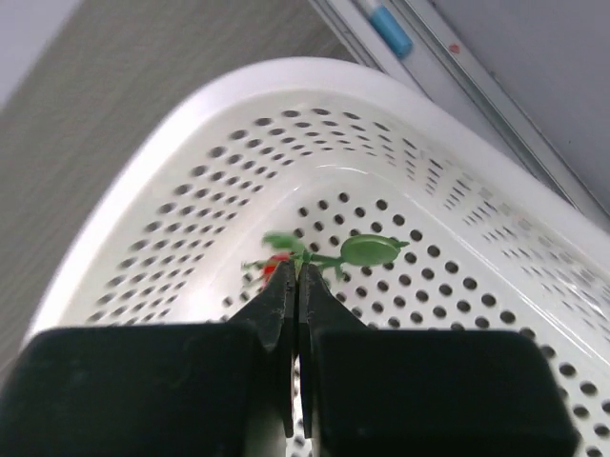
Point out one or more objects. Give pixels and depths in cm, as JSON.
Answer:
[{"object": "white basket", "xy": [191, 190], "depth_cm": 16.8}]

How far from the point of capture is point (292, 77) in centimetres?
12.5

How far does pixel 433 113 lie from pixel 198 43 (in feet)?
0.577

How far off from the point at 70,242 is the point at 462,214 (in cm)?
26.8

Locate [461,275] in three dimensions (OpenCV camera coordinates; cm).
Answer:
(7.9, 2.4, 19.0)

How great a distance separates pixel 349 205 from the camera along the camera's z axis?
0.205 meters

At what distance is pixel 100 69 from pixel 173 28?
0.208ft

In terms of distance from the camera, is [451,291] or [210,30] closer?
[451,291]

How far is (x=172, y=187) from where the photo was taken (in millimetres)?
156

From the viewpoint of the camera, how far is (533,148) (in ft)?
0.718

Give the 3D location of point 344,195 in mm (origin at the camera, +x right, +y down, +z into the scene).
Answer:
(21, -18, 209)

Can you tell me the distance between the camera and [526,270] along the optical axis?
16.8 cm

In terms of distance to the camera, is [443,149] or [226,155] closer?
[443,149]

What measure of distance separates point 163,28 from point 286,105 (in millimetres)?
153

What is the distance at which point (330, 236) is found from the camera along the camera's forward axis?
8.28 inches

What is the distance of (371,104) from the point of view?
0.386 ft

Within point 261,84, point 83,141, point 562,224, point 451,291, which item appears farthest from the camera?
point 83,141

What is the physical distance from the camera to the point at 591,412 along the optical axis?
176mm
